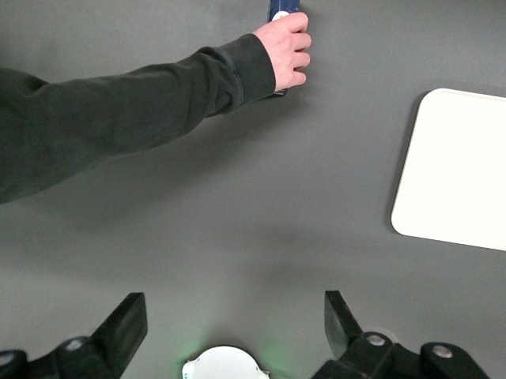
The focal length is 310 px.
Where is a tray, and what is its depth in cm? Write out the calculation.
Pixel: (458, 174)
Edges: (447, 241), (469, 93)
Size in pixels = √((469 - 447)² + (241 - 93)²) = 150 px
Physical size ≈ 27.2 cm
Distance from the camera = focal length × physical size / size in pixels = 310 × 27.2 / 150 = 56.2 cm
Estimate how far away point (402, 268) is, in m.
0.611
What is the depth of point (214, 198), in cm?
57.1
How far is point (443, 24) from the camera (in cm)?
44.9
